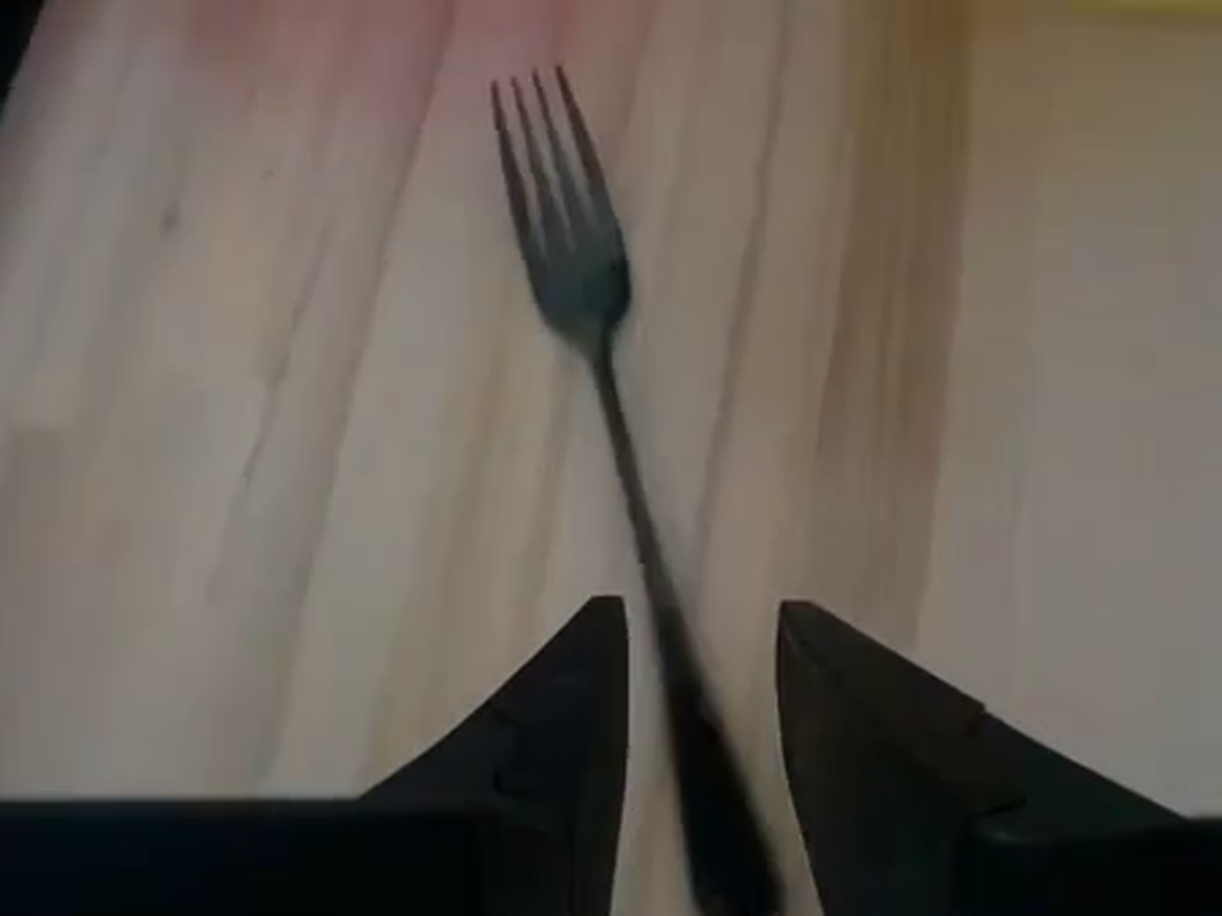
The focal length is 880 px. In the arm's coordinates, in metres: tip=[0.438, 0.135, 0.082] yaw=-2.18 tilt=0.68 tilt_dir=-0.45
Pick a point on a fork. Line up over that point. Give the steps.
Fork: at (562, 201)
Going straight down, the gripper lands at: (743, 710)
Error right in the image ≈ -0.041 m
Error up in the image ≈ 0.127 m
Image right, in the arm's axes = (cos(yaw), sin(yaw)) = (cos(-2.18), sin(-2.18)) = (-0.572, -0.820)
Image up, in the arm's axes = (-sin(yaw), cos(yaw)) = (0.820, -0.572)
Move = error right · image right + error up · image up = -0.041 · (-0.572, -0.820) + 0.127 · (0.820, -0.572) = (0.128, -0.039) m
Target = tip + move = (0.438, 0.135) + (0.128, -0.039) = (0.566, 0.096) m
Length of the move = √(0.128² + (-0.039)²) = 0.134 m
Already lined up (within 0.02 m)? 0.134 ≥ 0.02, so no
